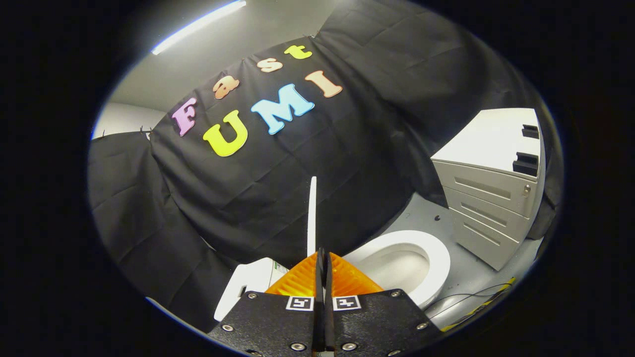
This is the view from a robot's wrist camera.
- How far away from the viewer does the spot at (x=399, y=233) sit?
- 0.476 metres.
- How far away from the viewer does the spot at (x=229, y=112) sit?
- 0.869 metres.
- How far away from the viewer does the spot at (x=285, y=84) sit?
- 0.932 metres.
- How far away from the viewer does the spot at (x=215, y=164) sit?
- 0.881 metres.
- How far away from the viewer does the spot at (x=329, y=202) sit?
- 1.081 metres.
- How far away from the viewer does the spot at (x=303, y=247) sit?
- 1.085 metres.
